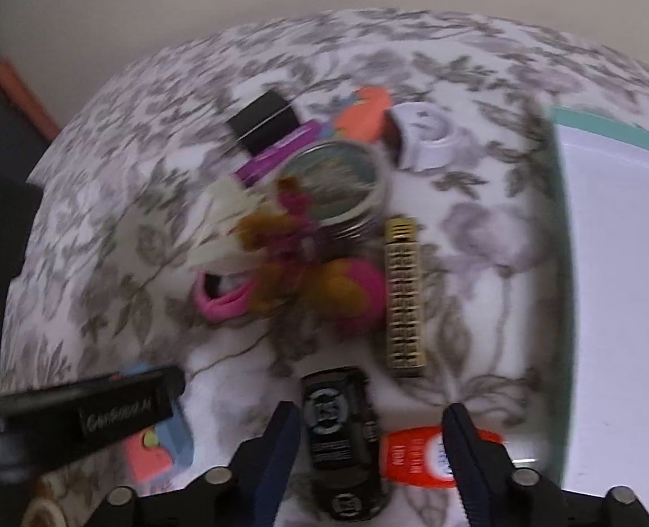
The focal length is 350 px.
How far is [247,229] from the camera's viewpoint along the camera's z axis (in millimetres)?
155

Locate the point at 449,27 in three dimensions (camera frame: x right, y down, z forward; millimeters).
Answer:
(129, -281, 318)

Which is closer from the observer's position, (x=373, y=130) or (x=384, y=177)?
(x=384, y=177)

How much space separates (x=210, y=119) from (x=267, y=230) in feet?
0.796

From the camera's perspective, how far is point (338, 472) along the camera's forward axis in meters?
0.124

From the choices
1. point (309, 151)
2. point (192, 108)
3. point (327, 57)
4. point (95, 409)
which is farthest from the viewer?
point (192, 108)

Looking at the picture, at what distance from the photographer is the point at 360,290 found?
5.88 inches

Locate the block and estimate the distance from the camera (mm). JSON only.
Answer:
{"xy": [157, 445], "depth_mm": 155}

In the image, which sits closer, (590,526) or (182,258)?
(590,526)

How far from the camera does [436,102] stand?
9.83 inches

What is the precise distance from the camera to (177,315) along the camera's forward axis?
216 mm

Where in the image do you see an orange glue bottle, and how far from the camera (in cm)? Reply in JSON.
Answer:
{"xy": [421, 459], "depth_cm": 12.0}

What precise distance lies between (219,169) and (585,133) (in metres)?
0.282

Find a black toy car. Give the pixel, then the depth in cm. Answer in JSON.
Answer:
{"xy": [343, 451], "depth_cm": 12.6}

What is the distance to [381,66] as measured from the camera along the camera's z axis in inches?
11.63

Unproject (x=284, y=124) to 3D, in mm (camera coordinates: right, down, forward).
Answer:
(-34, -110, 258)

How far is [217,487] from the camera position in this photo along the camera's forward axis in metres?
0.068

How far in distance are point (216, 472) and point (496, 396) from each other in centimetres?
12.9

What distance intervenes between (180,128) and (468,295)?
0.338m

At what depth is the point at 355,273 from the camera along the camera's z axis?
0.505 feet
